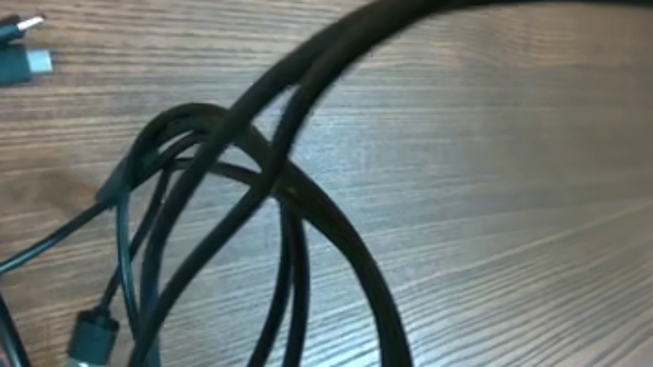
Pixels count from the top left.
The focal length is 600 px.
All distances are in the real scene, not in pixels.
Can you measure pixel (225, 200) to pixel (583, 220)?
12.4 in
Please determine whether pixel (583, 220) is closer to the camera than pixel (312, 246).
No
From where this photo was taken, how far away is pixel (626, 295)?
20.3 in
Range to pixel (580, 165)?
17.6 in
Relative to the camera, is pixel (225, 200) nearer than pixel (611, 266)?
Yes
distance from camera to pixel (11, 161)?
8.0 in
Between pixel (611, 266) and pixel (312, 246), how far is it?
12.7 in
